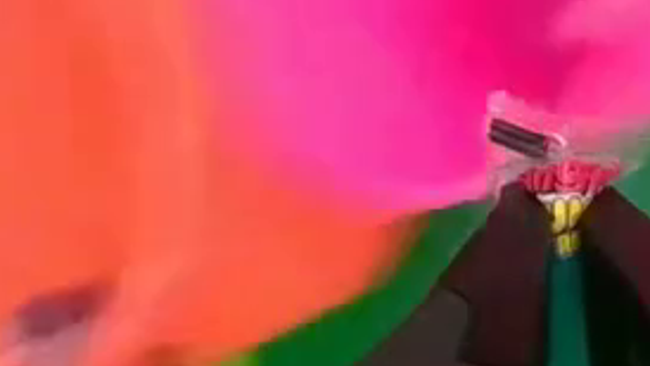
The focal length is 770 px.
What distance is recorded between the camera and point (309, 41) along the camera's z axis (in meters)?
0.223

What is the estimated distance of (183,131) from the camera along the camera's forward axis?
0.201 meters

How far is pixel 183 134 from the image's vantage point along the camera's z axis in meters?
0.201

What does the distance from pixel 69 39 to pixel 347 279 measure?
140 mm

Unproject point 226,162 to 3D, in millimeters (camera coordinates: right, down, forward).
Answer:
(-24, -6, 212)

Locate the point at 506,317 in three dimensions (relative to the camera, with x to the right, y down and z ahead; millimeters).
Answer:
(16, 12, 68)

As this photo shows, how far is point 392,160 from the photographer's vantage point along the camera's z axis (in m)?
0.194

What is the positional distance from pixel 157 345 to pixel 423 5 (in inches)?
5.01

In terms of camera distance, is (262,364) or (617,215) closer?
(617,215)

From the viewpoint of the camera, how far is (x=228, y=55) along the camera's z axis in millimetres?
210

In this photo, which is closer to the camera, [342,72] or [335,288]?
[342,72]

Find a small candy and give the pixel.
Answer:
[551,162]

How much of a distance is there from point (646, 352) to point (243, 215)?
0.516ft

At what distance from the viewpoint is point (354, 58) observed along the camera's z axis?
229 millimetres

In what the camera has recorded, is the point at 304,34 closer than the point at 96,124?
Yes

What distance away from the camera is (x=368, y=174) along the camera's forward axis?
0.609ft

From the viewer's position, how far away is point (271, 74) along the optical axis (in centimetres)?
21.0
